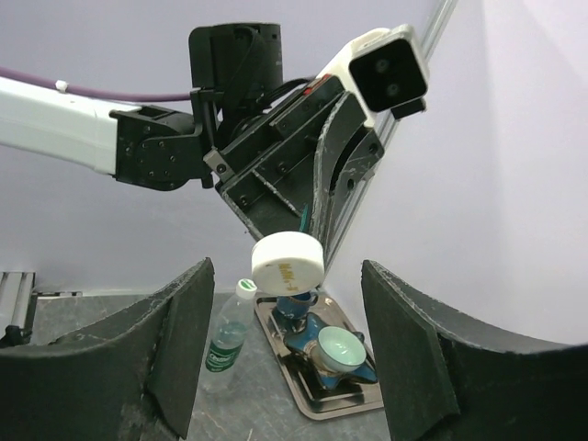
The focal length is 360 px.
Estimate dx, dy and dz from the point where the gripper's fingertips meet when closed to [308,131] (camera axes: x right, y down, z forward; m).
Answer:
(0.011, -0.074, 0.065)

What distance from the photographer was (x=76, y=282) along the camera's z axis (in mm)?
788

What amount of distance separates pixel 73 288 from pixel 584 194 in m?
0.995

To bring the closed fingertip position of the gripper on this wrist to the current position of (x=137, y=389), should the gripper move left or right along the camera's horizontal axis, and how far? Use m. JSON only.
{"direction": "left", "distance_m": 0.031}

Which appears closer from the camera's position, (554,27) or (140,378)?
(140,378)

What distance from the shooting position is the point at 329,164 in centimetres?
19.6

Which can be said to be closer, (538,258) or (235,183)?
(235,183)

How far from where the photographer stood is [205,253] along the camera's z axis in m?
0.897

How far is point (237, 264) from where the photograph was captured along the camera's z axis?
961mm

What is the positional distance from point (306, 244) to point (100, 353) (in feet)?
0.291

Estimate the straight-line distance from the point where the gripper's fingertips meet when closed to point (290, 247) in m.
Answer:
0.015

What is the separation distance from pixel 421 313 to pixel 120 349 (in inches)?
2.73

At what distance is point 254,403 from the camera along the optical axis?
0.648 meters

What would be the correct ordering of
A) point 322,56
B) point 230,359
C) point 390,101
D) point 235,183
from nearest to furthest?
point 235,183 < point 390,101 < point 230,359 < point 322,56

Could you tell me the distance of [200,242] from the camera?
87.5 cm

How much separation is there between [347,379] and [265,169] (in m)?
0.670

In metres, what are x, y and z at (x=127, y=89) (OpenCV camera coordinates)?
(-0.296, -0.236, 0.638)

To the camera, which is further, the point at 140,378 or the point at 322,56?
the point at 322,56

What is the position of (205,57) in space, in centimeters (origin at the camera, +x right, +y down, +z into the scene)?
(-6.3, -11.9, 25.9)

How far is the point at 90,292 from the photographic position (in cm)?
77.5

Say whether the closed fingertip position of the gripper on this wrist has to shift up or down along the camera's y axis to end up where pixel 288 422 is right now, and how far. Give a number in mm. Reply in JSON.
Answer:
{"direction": "down", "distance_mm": 339}

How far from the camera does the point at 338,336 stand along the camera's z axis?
810 mm

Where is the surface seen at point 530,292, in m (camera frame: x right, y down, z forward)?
(0.420, 0.126, 0.627)

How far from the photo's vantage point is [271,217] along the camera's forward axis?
0.640 feet

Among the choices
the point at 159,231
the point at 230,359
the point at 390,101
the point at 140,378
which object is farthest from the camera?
the point at 159,231

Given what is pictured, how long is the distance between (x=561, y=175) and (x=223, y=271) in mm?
759
